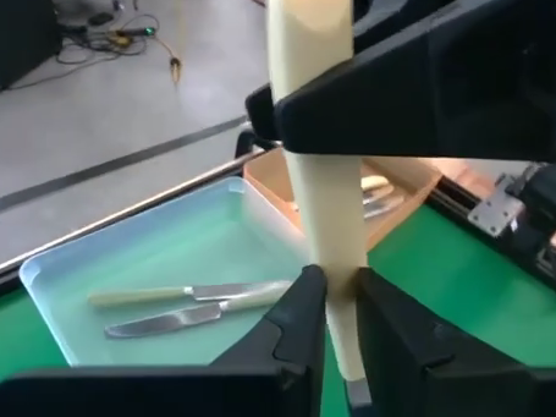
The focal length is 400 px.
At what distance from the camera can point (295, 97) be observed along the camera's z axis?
86 millimetres

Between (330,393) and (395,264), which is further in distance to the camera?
(395,264)

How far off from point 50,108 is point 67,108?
7.9 centimetres

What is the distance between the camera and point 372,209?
1.935ft

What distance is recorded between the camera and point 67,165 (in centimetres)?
185.4

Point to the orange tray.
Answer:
(275, 186)

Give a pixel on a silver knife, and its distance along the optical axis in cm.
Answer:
[160, 321], 41.8 cm

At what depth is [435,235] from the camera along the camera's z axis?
1.926 feet

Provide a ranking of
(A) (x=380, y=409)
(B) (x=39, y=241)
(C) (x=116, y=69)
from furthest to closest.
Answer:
(C) (x=116, y=69) > (B) (x=39, y=241) > (A) (x=380, y=409)

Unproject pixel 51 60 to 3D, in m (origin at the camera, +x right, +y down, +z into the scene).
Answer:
(-1.371, -0.899, 2.499)

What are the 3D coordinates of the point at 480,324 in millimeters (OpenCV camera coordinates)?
(258, 148, 483)

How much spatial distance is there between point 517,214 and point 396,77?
0.623 m

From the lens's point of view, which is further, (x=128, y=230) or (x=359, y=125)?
(x=128, y=230)

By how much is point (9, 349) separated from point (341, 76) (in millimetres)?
431

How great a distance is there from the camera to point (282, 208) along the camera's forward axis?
480 millimetres

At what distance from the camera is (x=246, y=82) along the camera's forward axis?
2.711 metres

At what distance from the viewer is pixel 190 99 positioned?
7.984 feet

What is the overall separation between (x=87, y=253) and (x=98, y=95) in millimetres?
2161

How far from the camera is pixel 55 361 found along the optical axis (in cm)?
37.9
